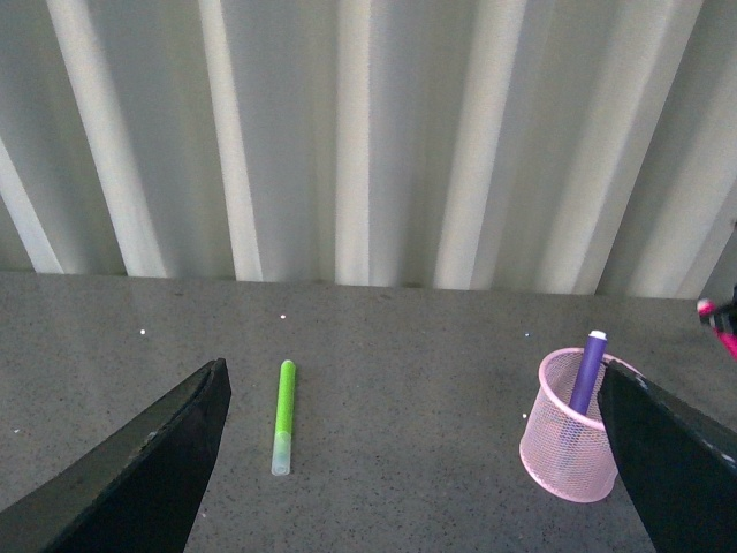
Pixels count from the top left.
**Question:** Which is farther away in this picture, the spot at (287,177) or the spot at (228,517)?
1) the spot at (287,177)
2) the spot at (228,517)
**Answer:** 1

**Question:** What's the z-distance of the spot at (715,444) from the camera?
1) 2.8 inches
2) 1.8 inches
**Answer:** 1

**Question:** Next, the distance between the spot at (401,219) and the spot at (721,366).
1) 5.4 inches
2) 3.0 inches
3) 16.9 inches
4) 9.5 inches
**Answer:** 3

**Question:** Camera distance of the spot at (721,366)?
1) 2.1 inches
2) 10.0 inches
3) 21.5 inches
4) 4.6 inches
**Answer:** 3

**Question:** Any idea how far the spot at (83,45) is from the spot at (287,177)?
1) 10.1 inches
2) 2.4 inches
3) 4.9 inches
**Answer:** 1

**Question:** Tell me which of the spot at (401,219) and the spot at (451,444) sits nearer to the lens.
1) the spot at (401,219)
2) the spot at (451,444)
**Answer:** 2

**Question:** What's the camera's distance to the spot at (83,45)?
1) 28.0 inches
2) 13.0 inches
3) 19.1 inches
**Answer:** 3

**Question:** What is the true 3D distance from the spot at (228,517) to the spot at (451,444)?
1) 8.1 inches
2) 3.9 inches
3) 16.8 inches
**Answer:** 1

